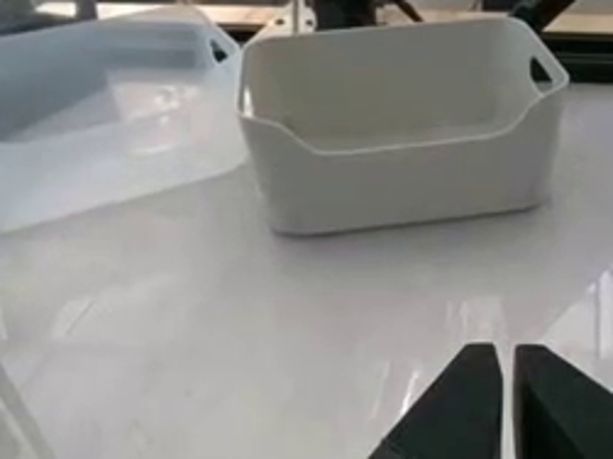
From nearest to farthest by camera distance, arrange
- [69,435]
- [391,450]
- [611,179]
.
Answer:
[391,450] < [69,435] < [611,179]

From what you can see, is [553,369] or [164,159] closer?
[553,369]

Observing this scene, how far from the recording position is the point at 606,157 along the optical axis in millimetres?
522

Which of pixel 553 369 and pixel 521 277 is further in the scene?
pixel 521 277

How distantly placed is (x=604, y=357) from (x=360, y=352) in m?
0.120

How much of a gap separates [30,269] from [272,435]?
0.209m

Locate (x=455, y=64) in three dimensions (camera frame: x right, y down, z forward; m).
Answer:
(0.107, -0.117, 0.553)

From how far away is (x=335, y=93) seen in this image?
0.560 meters

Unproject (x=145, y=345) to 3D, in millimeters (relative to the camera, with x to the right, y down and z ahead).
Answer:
(-80, 59, 420)

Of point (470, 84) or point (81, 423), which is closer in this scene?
point (81, 423)

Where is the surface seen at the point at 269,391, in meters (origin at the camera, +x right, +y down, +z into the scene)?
(-0.016, 0.077, 0.379)

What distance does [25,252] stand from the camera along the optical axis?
0.507 meters

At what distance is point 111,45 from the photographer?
0.632m

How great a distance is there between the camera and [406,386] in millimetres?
370

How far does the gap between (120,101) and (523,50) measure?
1.030 feet

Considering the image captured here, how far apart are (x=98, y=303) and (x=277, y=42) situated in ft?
0.679

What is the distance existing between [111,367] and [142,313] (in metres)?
0.041

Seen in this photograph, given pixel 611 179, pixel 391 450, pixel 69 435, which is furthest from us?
pixel 611 179

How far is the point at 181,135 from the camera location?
1.787 ft

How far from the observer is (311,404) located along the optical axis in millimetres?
368

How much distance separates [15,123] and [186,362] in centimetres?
29.7

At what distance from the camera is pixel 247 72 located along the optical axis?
528mm

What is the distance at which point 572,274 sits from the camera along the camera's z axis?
0.422 m
